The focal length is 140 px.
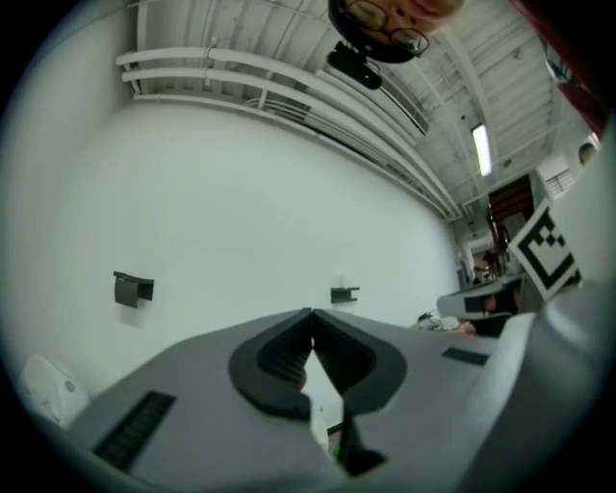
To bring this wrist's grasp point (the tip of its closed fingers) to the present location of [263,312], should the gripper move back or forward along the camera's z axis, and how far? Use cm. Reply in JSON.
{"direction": "forward", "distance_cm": 57.4}

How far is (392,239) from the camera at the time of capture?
1420mm

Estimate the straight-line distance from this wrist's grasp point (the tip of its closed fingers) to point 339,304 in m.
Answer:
0.89

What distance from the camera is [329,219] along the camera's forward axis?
106.3 centimetres

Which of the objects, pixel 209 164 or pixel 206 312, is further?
pixel 209 164

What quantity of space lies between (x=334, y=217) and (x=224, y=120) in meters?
1.20

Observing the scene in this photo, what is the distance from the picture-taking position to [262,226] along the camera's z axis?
0.80 m

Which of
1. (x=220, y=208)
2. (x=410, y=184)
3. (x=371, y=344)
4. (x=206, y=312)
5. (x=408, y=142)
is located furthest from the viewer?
(x=410, y=184)

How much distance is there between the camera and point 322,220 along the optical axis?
1.03 meters

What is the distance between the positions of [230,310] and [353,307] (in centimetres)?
78.2

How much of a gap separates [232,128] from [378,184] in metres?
1.64

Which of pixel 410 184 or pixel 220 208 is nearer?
pixel 220 208

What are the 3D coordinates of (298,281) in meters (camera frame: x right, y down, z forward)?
(-0.067, 0.211, 0.821)

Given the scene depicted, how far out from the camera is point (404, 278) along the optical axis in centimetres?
136.7

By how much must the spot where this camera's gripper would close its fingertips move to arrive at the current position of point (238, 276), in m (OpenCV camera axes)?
(-0.369, 0.105, 0.564)

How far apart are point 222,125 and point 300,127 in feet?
2.21

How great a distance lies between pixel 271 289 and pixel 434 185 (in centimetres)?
296.5

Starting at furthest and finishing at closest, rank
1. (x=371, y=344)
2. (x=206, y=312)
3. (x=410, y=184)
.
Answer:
(x=410, y=184)
(x=206, y=312)
(x=371, y=344)

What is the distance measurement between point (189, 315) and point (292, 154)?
4.171 feet

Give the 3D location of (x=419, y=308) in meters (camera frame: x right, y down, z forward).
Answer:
(1.289, 0.755, 1.412)

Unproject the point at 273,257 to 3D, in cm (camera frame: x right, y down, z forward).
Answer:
(-20.3, 6.9, 79.0)

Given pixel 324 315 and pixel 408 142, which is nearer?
pixel 324 315

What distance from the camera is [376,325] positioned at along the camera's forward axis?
78mm

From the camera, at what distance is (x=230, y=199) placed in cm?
75.1

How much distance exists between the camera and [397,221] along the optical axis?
159.1cm

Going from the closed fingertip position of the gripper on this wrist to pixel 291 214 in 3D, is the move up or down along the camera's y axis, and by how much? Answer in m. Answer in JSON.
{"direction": "up", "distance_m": 0.253}

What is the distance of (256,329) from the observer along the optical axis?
0.249 feet
